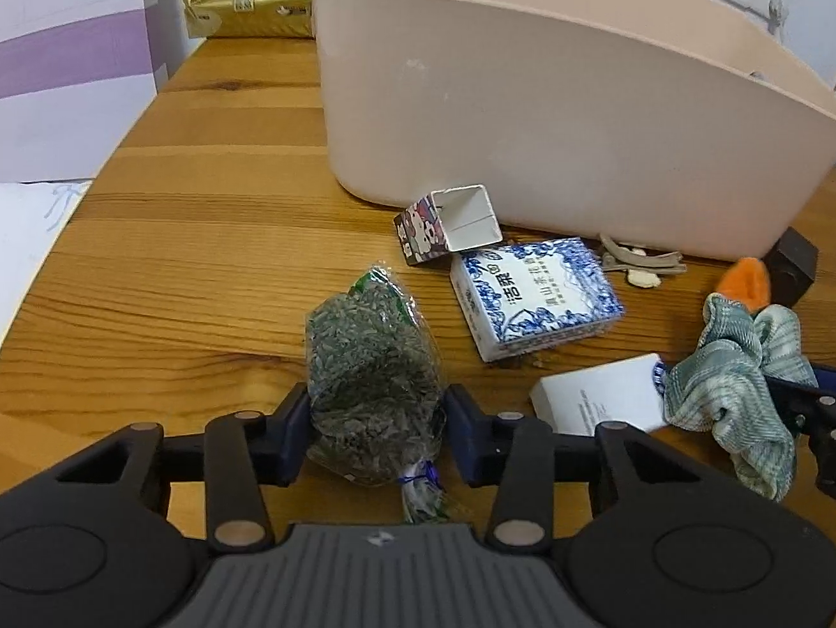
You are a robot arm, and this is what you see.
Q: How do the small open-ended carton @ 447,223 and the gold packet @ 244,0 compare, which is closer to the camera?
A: Should be the small open-ended carton.
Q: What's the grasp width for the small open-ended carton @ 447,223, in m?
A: Around 0.024 m, I'd say.
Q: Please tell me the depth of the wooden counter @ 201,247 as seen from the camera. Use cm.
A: 22.4 cm.
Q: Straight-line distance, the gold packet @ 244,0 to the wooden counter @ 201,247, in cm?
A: Straight line: 28.2 cm.
